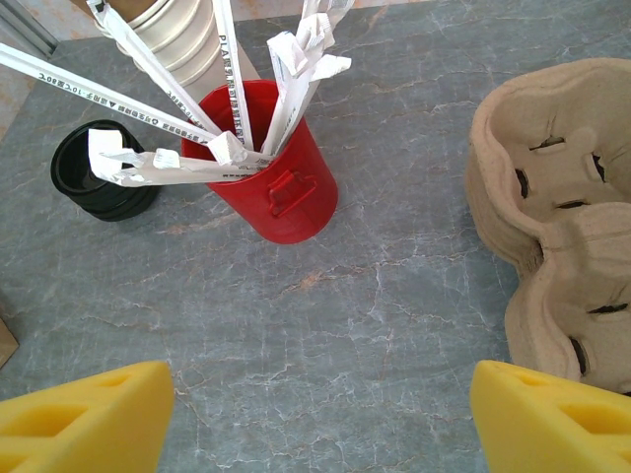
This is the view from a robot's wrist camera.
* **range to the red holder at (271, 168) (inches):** 10
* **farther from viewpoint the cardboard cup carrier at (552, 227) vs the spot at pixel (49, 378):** spot at pixel (49, 378)
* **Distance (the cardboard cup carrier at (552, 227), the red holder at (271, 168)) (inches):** 7
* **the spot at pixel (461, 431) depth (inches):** 10
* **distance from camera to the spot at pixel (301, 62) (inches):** 7
